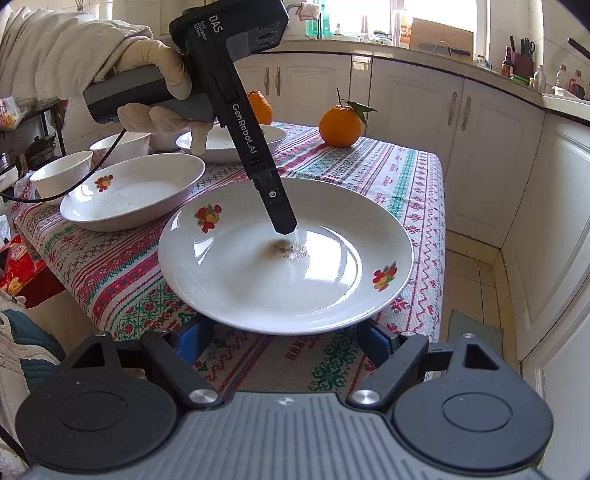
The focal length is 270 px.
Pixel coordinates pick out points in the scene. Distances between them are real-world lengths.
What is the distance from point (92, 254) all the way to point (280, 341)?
19.3 centimetres

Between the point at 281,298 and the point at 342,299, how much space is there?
3.6 cm

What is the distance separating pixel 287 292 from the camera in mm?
163

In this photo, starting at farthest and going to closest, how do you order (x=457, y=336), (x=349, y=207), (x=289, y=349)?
(x=457, y=336)
(x=349, y=207)
(x=289, y=349)

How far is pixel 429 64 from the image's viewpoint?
741 mm

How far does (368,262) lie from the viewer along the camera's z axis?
179mm

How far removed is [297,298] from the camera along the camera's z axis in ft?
0.523

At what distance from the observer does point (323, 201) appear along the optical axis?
22.1 centimetres

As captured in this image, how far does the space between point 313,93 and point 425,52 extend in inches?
21.03

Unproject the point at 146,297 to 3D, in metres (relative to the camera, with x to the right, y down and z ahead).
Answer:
(-0.100, 0.031, 0.177)

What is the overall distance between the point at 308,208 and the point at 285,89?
3.762ft

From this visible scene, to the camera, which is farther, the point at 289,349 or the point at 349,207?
the point at 349,207

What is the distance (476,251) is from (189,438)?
1380 millimetres

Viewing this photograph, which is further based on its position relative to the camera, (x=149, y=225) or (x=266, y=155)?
(x=149, y=225)

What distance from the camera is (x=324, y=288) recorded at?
6.48 inches

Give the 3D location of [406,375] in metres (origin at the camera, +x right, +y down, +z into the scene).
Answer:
(0.033, 0.034, 0.066)

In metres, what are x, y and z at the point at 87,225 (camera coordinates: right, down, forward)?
(-0.186, -0.026, 0.207)

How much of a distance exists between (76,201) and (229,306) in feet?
0.874

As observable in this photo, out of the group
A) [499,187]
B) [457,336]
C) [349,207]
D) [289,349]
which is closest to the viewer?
[289,349]

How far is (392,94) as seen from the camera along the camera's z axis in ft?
3.009

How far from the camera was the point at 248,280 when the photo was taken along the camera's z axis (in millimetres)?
170

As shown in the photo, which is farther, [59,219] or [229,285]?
[59,219]

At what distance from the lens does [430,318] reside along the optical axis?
171 mm
